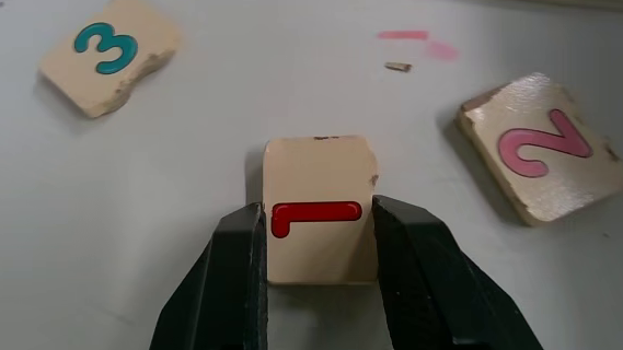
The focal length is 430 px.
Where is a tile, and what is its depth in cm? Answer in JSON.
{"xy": [552, 164], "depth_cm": 10.7}
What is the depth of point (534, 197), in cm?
10.3
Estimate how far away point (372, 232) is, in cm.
9.7
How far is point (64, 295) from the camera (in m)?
0.10
